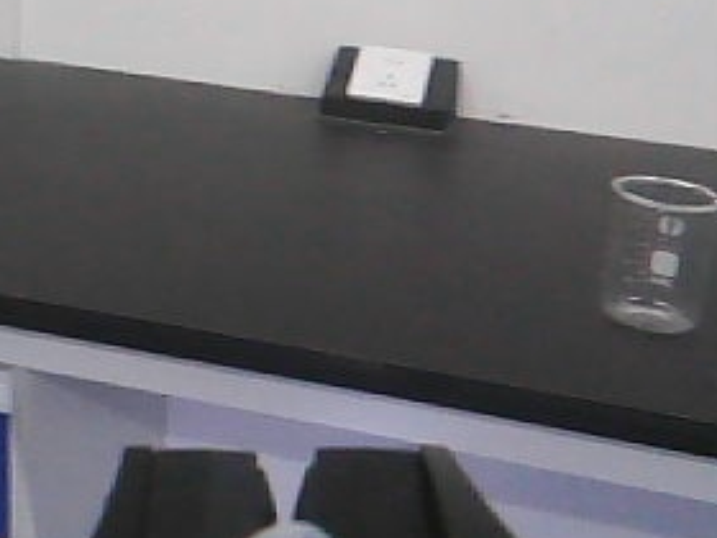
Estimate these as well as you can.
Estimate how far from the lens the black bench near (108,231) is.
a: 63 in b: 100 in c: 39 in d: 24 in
c: 39 in
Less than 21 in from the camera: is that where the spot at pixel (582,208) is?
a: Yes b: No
b: No
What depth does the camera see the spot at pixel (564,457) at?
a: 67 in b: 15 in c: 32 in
c: 32 in
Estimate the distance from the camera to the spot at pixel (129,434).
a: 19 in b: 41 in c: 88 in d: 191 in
b: 41 in
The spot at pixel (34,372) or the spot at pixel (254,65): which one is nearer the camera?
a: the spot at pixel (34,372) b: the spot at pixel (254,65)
a: the spot at pixel (34,372)
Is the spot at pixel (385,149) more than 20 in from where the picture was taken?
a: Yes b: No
a: Yes
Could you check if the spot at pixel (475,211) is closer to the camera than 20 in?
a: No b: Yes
a: No
